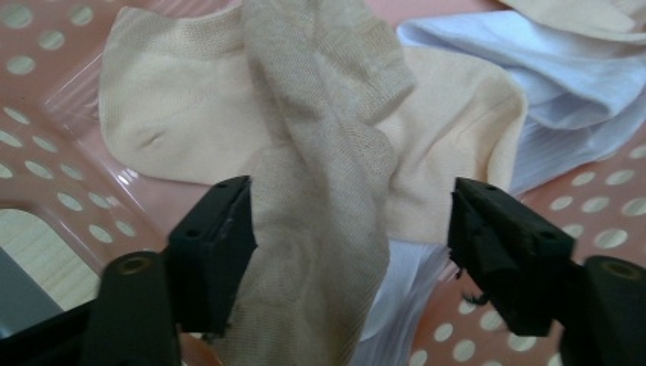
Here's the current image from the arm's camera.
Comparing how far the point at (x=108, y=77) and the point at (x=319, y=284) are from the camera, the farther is the point at (x=108, y=77).
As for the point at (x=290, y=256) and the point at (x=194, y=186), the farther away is the point at (x=194, y=186).
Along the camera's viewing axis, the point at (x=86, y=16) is 0.132 m out.
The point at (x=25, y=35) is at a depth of 0.121 m.
